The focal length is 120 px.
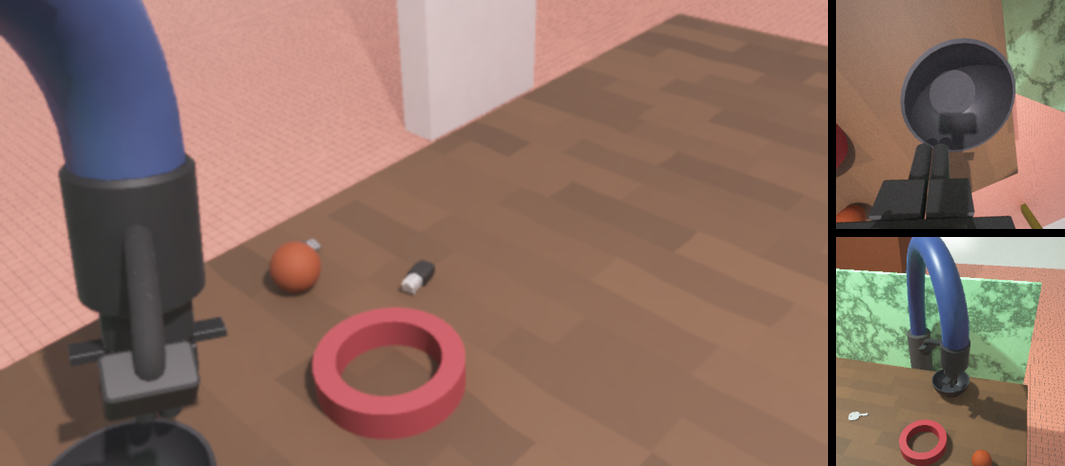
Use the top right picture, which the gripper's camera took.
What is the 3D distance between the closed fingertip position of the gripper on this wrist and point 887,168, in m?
0.122

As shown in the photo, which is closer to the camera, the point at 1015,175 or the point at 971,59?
the point at 971,59

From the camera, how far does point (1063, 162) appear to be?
1946mm

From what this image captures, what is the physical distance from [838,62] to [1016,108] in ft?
4.715

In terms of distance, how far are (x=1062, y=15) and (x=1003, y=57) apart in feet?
1.101

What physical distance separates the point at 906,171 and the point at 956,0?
222 millimetres

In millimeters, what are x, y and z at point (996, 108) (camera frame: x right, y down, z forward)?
(52, -7, 137)

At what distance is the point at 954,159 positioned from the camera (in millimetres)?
197

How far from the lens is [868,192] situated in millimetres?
190

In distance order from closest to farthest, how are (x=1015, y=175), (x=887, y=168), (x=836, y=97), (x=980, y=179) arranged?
(x=836, y=97), (x=887, y=168), (x=980, y=179), (x=1015, y=175)

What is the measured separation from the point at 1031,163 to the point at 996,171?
2.000 meters

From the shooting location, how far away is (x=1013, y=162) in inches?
9.12

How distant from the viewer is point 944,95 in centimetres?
14.4

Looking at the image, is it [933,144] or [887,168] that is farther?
[887,168]

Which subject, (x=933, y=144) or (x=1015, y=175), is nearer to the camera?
(x=933, y=144)

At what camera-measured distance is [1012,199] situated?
6.960ft

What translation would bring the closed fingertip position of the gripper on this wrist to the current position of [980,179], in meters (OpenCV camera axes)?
(0.073, 0.098, 0.133)

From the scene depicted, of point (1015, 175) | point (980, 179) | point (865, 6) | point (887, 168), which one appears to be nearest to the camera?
point (865, 6)

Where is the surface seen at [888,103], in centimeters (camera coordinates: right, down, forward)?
(-7.1, -1.3, 13.9)

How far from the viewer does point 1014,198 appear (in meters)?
2.127

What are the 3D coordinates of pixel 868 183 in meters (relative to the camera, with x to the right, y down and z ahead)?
(-0.126, 0.106, 0.183)

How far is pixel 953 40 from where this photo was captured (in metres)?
0.086

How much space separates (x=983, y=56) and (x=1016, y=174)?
2.204 m

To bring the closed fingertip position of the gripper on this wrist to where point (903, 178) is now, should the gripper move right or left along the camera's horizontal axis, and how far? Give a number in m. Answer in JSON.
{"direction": "left", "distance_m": 0.060}

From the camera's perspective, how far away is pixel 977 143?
0.133 meters

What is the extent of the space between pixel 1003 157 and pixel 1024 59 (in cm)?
39.0

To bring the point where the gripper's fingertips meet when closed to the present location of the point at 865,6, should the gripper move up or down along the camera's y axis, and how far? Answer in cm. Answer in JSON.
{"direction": "up", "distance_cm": 12.1}
